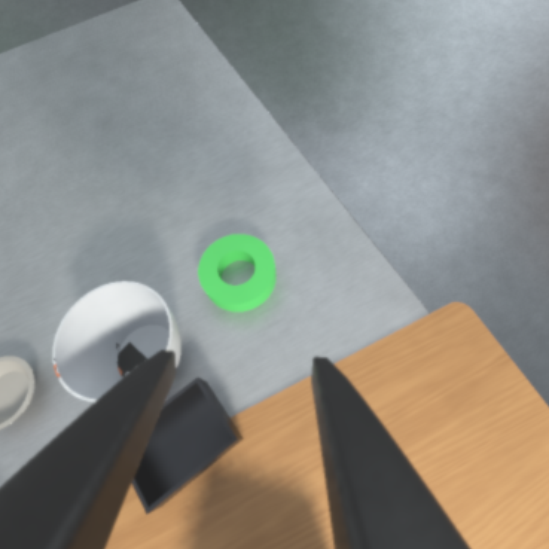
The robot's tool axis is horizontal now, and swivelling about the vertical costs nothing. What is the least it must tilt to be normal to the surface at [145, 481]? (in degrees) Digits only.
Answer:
2
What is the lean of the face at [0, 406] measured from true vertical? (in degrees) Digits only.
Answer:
90
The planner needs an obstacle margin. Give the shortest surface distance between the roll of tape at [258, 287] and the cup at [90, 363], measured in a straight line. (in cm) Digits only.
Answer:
3.3
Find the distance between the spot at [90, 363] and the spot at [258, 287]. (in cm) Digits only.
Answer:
13.6
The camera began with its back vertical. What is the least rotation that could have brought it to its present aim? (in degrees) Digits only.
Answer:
66
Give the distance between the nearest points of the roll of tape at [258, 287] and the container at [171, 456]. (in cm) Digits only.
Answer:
5.9
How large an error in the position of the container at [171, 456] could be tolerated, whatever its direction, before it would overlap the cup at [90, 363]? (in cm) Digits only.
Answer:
1.1
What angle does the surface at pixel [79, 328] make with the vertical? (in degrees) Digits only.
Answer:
8
